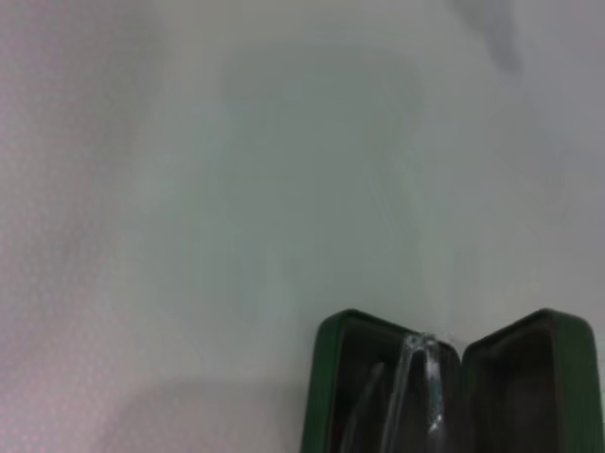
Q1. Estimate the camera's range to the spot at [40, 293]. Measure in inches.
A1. 6.6

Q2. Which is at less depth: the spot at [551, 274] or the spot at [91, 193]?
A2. spot at [91, 193]

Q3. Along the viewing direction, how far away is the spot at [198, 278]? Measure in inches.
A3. 7.8

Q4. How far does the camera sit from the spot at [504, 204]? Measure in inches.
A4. 12.2

